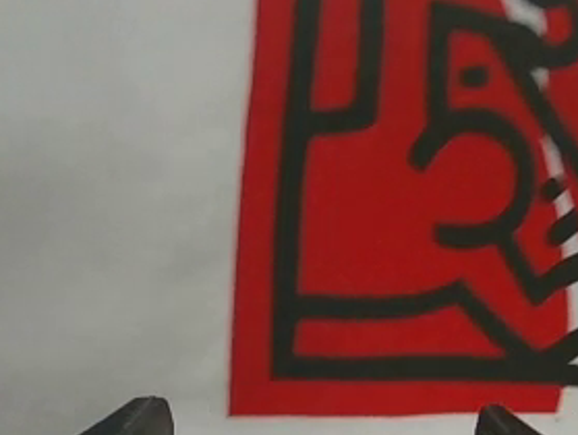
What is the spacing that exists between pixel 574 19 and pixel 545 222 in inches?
2.25

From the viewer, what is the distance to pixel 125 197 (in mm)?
205

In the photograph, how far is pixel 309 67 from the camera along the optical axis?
214mm

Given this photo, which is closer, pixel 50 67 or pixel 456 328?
pixel 50 67

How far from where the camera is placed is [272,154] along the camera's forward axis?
21.3 cm

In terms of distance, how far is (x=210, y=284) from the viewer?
211 millimetres

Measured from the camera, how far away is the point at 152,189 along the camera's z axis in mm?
207

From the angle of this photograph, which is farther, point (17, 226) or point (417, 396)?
point (417, 396)

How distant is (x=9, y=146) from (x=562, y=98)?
0.149 metres

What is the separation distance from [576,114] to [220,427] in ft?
0.439

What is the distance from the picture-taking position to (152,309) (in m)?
0.208

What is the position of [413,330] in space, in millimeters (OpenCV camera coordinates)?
(35, 32, 226)

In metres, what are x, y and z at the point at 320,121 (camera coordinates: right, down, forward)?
(0.008, -0.024, 0.216)

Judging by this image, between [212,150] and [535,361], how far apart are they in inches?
4.44

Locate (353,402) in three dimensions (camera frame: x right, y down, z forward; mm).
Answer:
(18, 52, 222)

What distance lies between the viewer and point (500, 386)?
0.765 ft

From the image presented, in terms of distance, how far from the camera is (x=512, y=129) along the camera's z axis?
0.230m

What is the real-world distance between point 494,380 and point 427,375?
2.1 cm

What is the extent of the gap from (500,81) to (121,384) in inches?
5.15

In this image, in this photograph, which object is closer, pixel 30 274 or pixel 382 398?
pixel 30 274

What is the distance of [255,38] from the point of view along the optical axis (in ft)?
0.692
